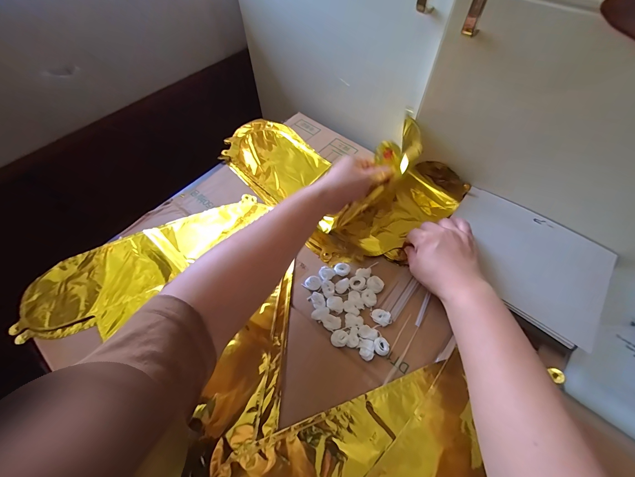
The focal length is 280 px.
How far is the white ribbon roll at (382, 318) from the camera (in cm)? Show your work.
Opposite edges: (370, 315), (391, 315)
Real span ~ 2.7 cm
Span in the image = 391 - 370 = 21 px
Depth = focal length * real span / span in the image = 280 * 2.7 / 21 = 36.0 cm
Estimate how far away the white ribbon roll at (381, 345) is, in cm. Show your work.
Opposite edges: (381, 336), (381, 356)
Real span ~ 2.5 cm
Span in the image = 356 - 336 = 20 px
Depth = focal length * real span / span in the image = 280 * 2.5 / 20 = 35.0 cm
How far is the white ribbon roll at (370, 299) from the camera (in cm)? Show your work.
Opposite edges: (368, 288), (368, 307)
Real span ~ 2.6 cm
Span in the image = 307 - 288 = 19 px
Depth = focal length * real span / span in the image = 280 * 2.6 / 19 = 38.3 cm
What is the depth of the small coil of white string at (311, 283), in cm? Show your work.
Opposite edges: (302, 284), (322, 283)
Real span ~ 2.8 cm
Span in the image = sqrt((322 - 302)**2 + (284 - 283)**2) = 20 px
Depth = focal length * real span / span in the image = 280 * 2.8 / 20 = 39.2 cm
